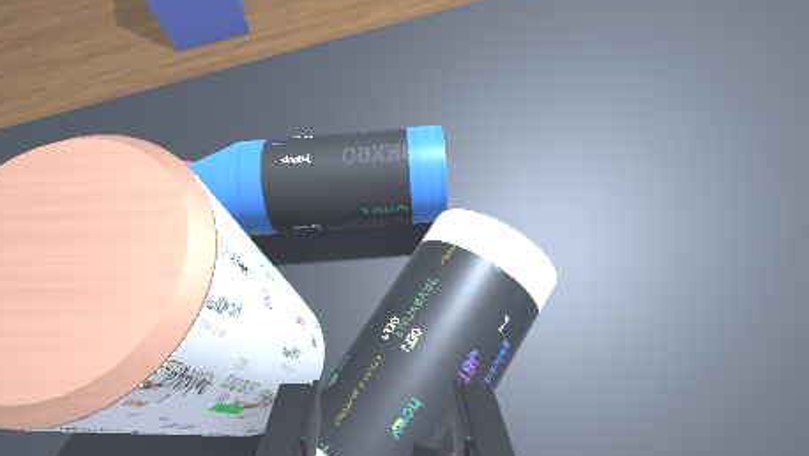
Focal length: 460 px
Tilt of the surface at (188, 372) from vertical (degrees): 0
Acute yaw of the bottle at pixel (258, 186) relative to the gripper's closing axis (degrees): 2
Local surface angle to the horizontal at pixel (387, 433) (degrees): 9
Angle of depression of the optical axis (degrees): 64
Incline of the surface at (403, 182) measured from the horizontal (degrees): 38
